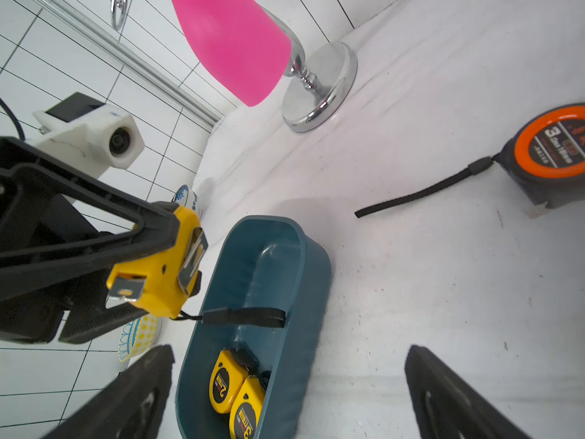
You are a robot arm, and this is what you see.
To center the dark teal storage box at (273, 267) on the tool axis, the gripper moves 25 mm left and 128 mm down.
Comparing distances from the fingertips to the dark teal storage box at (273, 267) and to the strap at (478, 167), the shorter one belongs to the strap.
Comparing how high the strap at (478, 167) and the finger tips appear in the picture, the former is higher.
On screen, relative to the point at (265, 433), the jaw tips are higher.
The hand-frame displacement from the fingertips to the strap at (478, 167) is 160 mm right, 32 mm up and 145 mm forward.
